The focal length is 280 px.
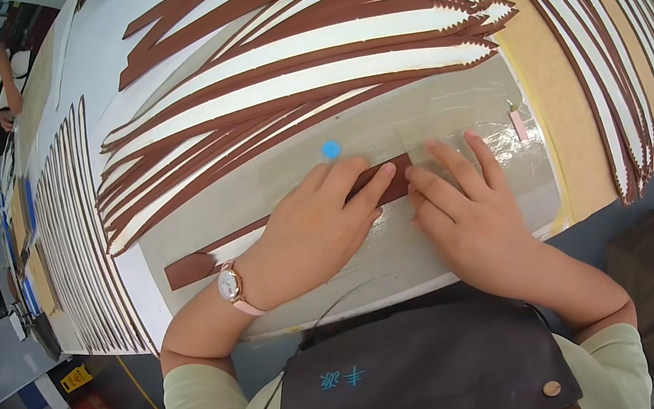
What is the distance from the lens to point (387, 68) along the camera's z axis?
0.730ft

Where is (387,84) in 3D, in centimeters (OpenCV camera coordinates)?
(5.6, -11.3, 23.9)

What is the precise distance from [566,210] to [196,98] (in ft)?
1.323

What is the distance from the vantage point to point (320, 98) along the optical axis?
0.252 meters

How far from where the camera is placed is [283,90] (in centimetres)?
23.4

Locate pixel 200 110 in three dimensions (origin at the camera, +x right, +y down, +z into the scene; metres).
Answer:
(-0.128, -0.095, 0.245)

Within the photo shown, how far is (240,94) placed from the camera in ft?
0.773

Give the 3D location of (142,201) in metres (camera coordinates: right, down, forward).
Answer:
(-0.248, -0.005, 0.310)

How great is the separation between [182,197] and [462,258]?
12.46 inches

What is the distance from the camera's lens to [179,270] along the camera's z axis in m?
0.339

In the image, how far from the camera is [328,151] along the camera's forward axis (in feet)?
0.856

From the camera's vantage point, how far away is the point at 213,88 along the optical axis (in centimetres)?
23.9

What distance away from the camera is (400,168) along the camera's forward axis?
248 mm

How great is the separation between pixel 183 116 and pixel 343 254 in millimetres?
212

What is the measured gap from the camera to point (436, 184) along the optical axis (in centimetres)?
20.2

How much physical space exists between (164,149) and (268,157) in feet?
0.409
